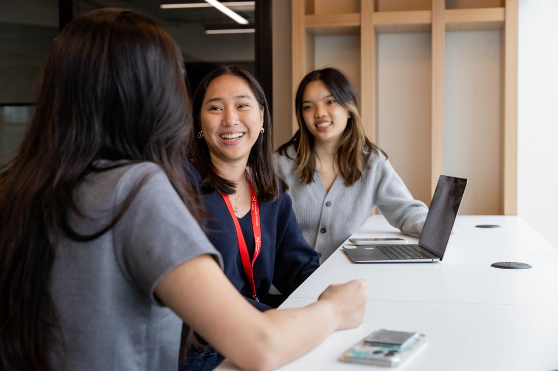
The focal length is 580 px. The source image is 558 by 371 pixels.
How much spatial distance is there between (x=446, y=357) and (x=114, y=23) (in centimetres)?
82

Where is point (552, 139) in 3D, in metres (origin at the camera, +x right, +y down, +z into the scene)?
(1.79, -0.30, 3.82)

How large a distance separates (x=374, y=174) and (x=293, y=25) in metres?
1.46

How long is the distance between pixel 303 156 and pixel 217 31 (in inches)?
86.0

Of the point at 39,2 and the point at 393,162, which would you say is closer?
the point at 393,162

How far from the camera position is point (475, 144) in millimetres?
3900

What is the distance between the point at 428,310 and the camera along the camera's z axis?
1359 millimetres

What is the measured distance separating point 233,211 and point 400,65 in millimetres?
2448

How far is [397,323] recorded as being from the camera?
126 cm

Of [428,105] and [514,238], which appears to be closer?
[514,238]

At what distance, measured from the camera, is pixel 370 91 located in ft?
12.3

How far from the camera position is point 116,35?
3.18 feet

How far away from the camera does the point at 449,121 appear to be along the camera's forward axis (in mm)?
3938

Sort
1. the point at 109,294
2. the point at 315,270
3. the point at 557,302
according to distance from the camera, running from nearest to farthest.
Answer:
1. the point at 109,294
2. the point at 557,302
3. the point at 315,270

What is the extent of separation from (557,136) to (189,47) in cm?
281

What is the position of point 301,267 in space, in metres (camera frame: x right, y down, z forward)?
(0.08, 0.29, 2.06)

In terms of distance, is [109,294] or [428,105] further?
[428,105]

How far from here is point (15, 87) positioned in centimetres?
493

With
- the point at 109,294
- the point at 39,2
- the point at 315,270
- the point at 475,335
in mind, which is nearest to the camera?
the point at 109,294

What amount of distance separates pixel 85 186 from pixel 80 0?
425 centimetres

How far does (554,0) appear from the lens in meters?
3.74

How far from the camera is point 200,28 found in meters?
4.68

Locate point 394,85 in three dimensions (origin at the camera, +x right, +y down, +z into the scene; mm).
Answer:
(796, -684, 4004)
